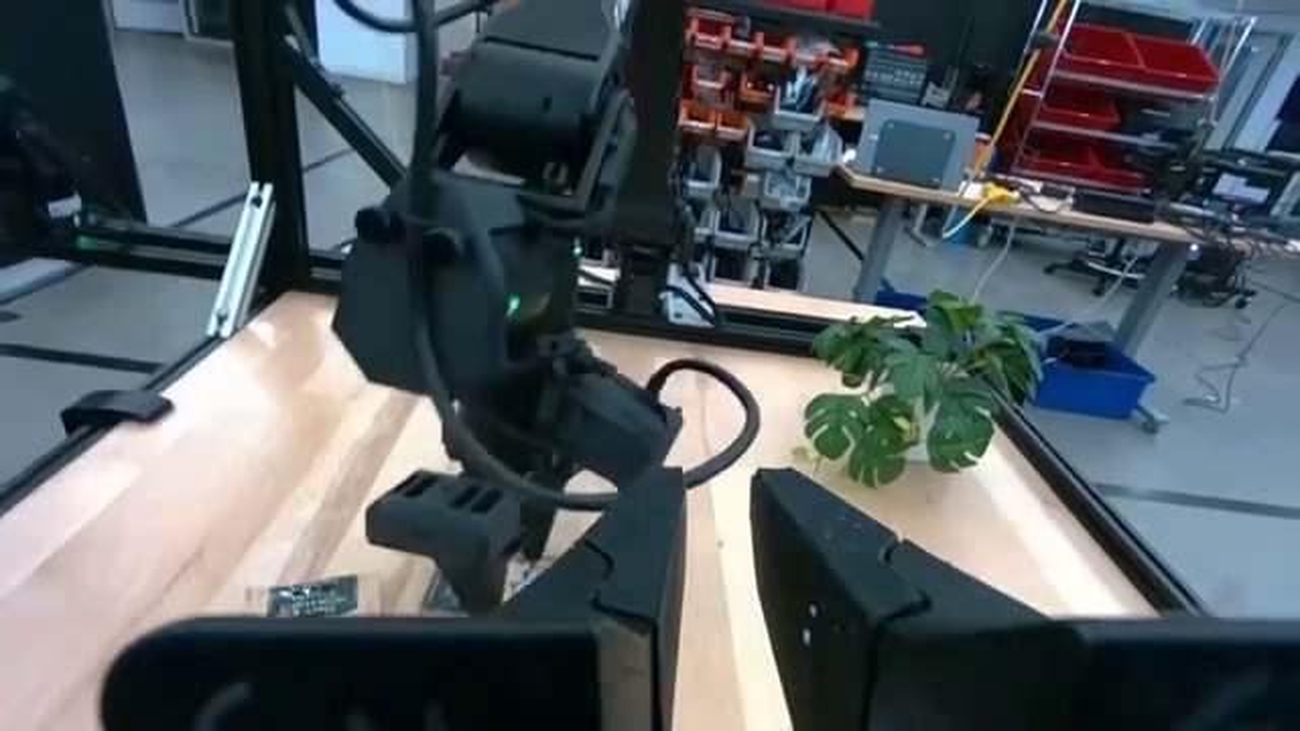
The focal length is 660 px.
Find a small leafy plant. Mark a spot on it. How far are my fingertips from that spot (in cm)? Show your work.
Where the fingertips would meet: pixel (717, 479), depth ≈ 10.9 cm
Small leafy plant: pixel (931, 374), depth ≈ 50.0 cm
Ahead = object depth - fingertip depth = 50.0 - 10.9 = 39.1 cm
Right of the fingertips ≈ 20.1 cm
Down from the fingertips ≈ -1.3 cm
Distance = √(ahead² + right² + down²) = √(39.1² + 20.1² + (-1.3)²) = 44.0 cm
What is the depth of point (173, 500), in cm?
39.7
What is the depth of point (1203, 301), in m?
3.88
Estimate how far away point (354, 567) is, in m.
0.37
